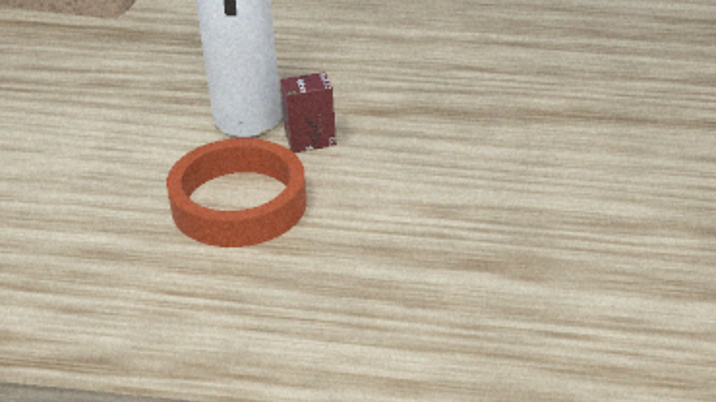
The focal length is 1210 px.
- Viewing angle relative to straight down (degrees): 52 deg
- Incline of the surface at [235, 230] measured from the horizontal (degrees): 90 deg
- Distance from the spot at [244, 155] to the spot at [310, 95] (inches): 2.6in
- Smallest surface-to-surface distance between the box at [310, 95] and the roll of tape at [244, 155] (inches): 0.8in
